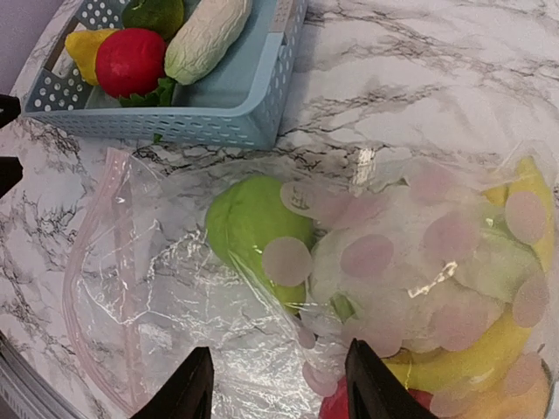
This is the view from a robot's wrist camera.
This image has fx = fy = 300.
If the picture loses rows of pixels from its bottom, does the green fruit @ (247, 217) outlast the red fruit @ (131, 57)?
no
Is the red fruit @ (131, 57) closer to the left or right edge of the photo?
left
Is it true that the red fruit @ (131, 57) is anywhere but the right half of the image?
yes
